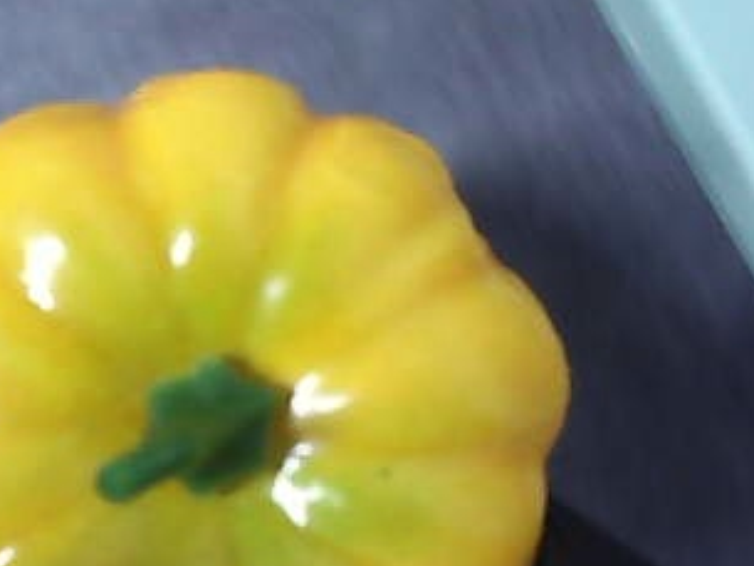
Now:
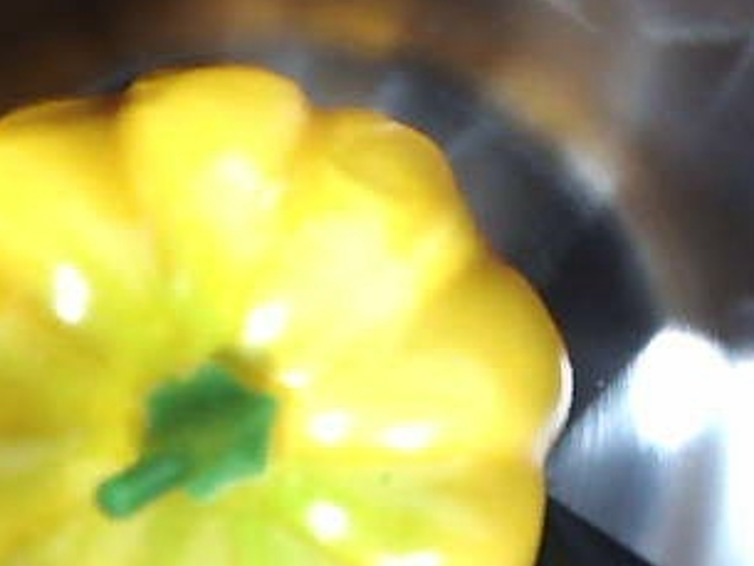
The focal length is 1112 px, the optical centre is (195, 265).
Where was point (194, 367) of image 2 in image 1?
moved
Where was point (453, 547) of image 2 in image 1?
moved
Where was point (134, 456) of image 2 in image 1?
moved
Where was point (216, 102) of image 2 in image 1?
moved
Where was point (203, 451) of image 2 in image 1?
moved
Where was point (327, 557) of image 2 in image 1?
moved
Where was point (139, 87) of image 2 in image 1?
moved
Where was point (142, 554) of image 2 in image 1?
moved
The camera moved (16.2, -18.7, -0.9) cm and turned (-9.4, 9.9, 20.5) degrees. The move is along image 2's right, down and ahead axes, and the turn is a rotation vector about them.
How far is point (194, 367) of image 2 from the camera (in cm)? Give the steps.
In image 1: it moved, so can't triangulate
Depth by eye ≈ 10.5 cm
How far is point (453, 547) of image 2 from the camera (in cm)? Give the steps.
In image 1: it moved, so can't triangulate
Depth by eye ≈ 10.3 cm
